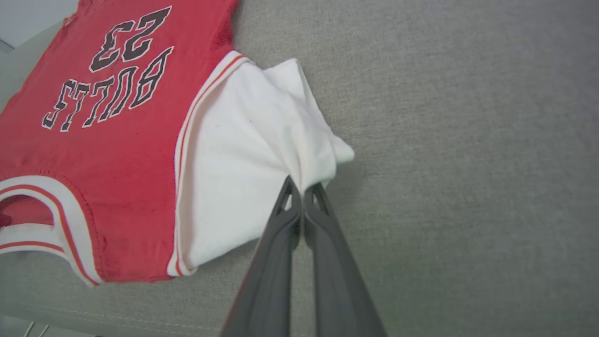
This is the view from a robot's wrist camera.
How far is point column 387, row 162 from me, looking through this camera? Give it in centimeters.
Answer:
Approximately 13.8 centimeters.
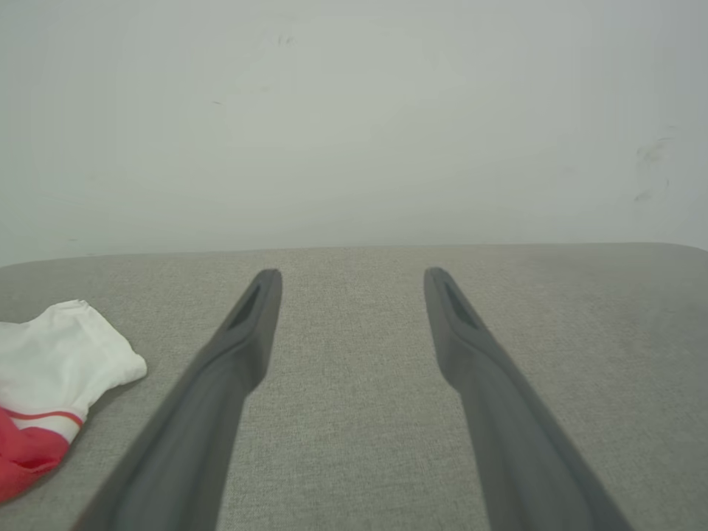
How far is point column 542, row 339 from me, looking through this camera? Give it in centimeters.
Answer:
Approximately 31.9 centimeters.
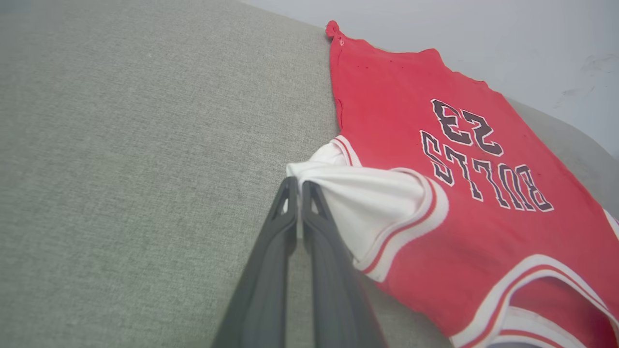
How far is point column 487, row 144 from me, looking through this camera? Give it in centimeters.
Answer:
Approximately 28.4 centimeters.
